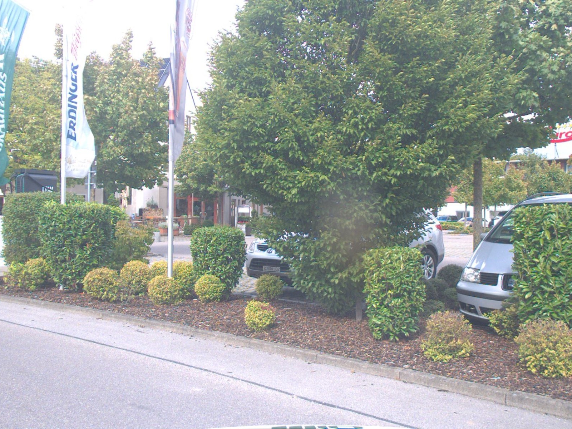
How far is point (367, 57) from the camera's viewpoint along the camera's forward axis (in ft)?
20.1

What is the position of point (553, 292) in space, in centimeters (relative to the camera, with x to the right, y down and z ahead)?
(258, 72, 557)

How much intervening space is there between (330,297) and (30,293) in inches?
247

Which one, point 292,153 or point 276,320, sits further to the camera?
point 276,320

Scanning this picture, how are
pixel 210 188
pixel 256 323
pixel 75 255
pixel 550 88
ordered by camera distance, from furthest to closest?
pixel 210 188, pixel 75 255, pixel 550 88, pixel 256 323

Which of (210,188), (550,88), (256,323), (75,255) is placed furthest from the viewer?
(210,188)

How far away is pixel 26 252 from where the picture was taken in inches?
480

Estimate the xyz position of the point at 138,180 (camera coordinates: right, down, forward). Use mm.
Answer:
(-5079, -1119, 19825)

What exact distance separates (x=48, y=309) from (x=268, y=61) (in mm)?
5704

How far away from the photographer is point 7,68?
45.9ft

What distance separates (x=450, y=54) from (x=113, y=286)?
6.20m

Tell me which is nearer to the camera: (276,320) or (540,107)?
(276,320)

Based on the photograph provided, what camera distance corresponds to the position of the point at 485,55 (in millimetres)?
6936

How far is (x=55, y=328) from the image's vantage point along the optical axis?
26.0 feet

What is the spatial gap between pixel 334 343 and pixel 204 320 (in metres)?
2.22

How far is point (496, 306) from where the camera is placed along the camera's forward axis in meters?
6.79

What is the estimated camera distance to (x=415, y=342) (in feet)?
20.4

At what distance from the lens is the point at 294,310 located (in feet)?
25.5

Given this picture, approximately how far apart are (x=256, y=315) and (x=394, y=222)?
6.46ft

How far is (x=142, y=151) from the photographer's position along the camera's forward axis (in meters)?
17.6

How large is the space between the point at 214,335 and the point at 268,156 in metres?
2.27

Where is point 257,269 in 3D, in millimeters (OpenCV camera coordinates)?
(-517, 941, 10378)
